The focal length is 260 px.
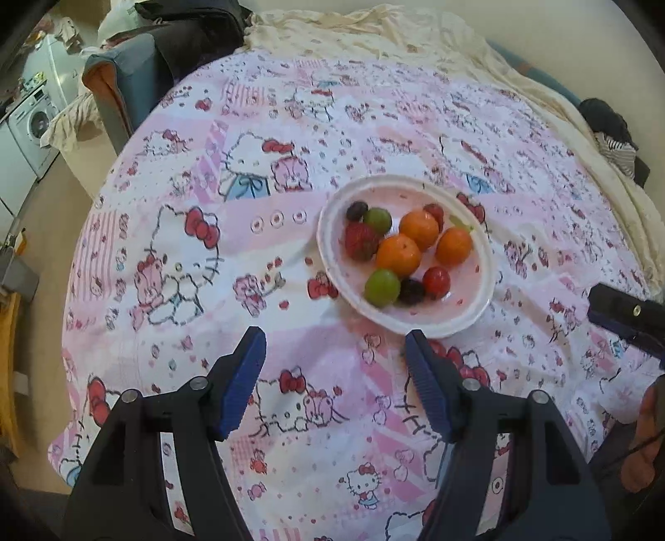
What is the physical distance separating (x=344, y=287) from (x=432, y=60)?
3.589 ft

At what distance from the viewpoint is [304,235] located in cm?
25.0

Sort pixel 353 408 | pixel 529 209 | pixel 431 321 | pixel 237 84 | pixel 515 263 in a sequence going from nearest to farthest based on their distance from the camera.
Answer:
pixel 353 408
pixel 431 321
pixel 515 263
pixel 529 209
pixel 237 84

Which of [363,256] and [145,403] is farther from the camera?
[363,256]

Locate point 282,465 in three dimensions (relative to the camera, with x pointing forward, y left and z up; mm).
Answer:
(149, 40, -150)

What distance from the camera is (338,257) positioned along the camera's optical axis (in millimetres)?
243

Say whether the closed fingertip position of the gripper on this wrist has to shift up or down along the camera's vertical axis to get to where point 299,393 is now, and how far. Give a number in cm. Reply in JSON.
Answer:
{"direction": "down", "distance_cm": 6.5}

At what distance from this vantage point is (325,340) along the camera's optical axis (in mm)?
204

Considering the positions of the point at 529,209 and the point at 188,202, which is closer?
the point at 188,202

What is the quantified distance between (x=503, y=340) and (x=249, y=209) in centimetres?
31.0

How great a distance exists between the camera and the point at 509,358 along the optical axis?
21.0 centimetres

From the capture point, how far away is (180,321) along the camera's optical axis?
0.595 feet

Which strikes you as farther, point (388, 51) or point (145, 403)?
point (388, 51)

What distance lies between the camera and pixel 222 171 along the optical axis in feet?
0.896

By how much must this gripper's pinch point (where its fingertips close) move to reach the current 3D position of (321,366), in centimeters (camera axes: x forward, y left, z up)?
(6.6, 1.0, -4.5)

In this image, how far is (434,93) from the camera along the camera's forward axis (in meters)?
0.472

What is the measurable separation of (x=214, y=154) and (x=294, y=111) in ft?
0.544

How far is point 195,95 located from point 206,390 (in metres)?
0.432

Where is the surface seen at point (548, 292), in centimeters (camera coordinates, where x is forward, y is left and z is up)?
(25.0, -28.4, -3.4)

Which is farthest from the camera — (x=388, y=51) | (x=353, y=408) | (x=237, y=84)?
(x=388, y=51)

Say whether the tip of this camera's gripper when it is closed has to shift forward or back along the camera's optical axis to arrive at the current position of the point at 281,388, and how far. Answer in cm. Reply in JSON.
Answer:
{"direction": "forward", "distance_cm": 4.7}

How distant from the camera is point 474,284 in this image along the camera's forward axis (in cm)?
24.8

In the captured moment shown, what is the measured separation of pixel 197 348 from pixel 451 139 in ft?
1.537

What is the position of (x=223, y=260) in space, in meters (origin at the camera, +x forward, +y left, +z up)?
(0.235, 0.108, 0.006)

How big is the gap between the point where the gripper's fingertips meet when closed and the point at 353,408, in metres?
0.096

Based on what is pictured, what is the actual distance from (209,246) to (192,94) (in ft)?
0.937

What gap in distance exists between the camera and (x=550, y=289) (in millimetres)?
254
